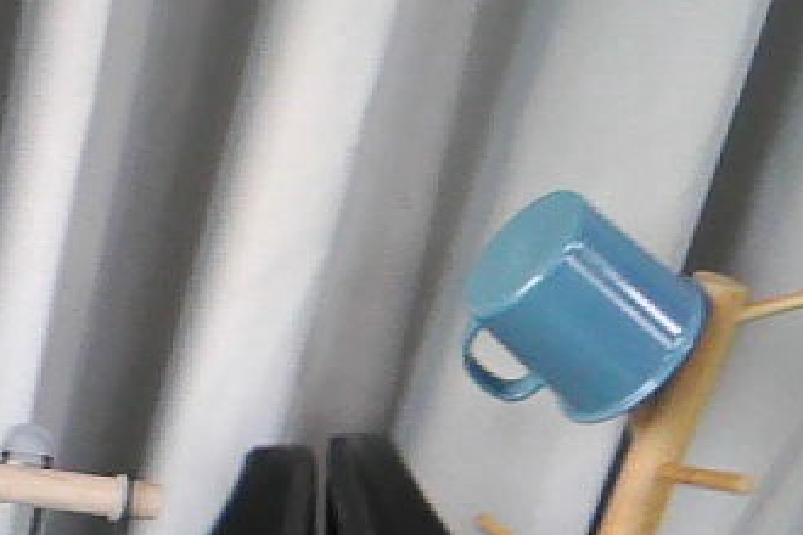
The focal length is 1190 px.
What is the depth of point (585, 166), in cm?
58.4
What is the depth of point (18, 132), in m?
0.54
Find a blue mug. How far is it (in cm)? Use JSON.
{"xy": [602, 324], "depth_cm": 45.7}
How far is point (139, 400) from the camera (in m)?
0.62
